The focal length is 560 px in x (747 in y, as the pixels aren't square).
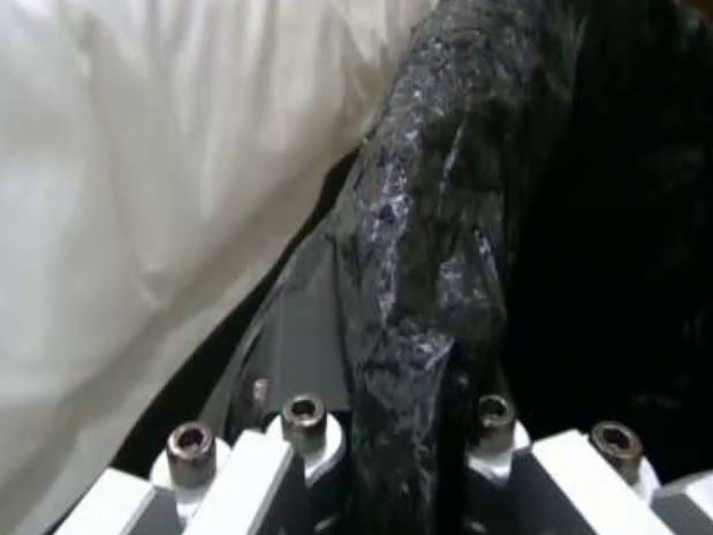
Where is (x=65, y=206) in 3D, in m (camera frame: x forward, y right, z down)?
(0.305, -0.163, -0.025)

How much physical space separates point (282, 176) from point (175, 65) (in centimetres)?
11.2

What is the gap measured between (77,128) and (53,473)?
5.81 inches

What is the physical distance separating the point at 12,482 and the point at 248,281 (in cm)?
20.9

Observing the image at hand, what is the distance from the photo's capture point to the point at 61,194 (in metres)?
0.30

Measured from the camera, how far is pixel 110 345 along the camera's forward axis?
1.073 ft

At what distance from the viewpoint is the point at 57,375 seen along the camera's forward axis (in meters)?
0.29

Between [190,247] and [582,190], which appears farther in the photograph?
[190,247]

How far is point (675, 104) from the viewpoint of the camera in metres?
0.19

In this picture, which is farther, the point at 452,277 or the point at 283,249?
the point at 283,249

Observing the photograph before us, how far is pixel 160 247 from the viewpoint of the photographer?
362 millimetres

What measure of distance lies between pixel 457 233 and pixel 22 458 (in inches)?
10.53

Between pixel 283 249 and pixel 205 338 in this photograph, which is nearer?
pixel 205 338

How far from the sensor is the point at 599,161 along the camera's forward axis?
0.19m

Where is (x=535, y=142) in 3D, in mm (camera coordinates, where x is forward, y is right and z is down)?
(138, 42, -22)

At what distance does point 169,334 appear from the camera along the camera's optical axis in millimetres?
387

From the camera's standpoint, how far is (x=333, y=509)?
0.316 feet

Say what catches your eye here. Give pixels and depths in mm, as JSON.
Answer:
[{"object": "glossy black bag liner", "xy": [567, 202], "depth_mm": 194}, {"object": "white bedding", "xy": [48, 87], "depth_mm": 302}]
